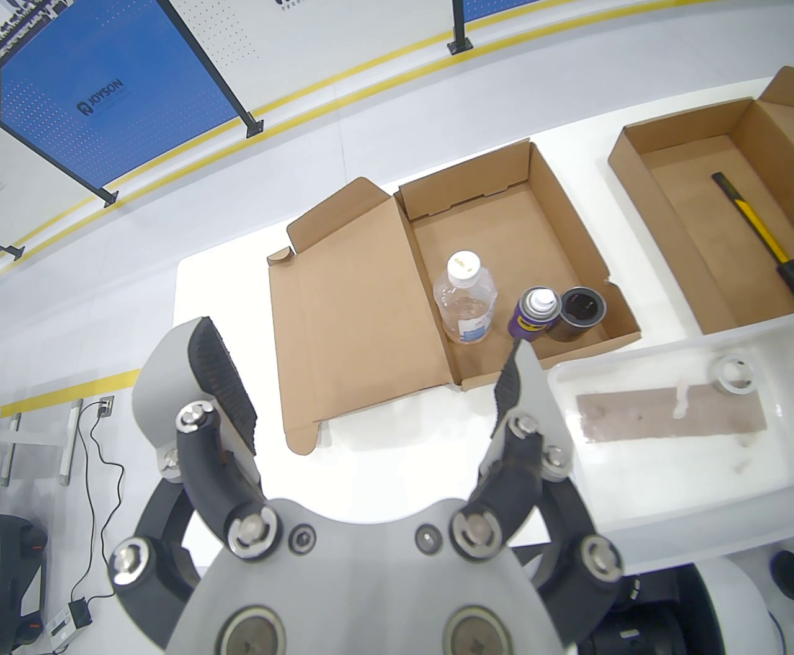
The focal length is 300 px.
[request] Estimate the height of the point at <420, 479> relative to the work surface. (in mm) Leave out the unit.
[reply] 0
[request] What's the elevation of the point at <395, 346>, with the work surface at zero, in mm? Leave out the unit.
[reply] 53
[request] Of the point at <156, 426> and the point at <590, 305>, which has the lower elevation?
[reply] point at <590, 305>
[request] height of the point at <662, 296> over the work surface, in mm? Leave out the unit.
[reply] 0
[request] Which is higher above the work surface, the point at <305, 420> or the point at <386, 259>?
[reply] point at <386, 259>
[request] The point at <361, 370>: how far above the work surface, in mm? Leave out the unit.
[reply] 40
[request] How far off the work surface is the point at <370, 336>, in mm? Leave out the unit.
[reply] 45
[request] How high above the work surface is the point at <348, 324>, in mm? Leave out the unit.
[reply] 37
